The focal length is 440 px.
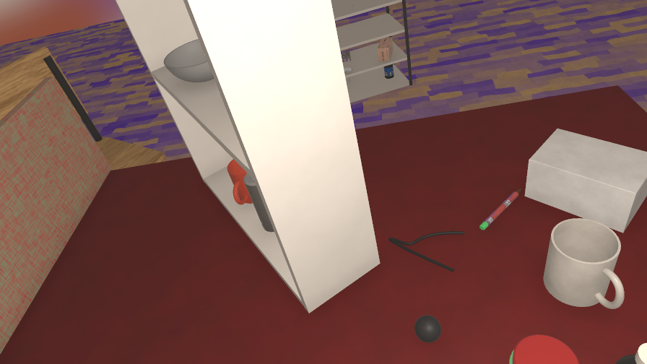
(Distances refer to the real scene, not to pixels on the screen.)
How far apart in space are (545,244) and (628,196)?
0.481ft

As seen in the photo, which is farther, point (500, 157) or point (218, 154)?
point (218, 154)

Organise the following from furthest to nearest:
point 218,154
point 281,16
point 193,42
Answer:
1. point 218,154
2. point 193,42
3. point 281,16

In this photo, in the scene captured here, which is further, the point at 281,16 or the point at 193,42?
the point at 193,42

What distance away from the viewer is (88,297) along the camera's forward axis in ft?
2.929

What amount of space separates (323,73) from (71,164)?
2.729 feet

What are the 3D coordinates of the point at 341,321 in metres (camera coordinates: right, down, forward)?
(0.029, 0.231, 0.734)

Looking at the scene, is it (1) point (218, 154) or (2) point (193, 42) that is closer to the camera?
(2) point (193, 42)

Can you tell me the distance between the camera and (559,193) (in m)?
0.800

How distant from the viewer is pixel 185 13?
2.961ft

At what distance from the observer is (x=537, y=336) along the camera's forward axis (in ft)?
1.783

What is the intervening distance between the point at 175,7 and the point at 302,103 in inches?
19.52

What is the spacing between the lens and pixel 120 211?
1.090 meters

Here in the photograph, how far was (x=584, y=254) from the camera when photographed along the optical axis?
0.707 metres

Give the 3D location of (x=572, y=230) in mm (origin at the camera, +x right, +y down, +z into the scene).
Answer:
(383, 74, 683)

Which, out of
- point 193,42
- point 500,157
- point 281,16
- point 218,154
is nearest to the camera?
point 281,16

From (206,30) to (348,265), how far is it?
1.501ft

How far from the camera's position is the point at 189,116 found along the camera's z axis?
1006mm

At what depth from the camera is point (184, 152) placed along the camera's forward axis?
2477mm

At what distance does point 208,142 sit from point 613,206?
0.836 m

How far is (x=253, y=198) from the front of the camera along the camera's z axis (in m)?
0.846

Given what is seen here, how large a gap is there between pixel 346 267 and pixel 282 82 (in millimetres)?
364

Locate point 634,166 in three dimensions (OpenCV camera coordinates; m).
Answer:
(0.519, -0.026, 0.740)
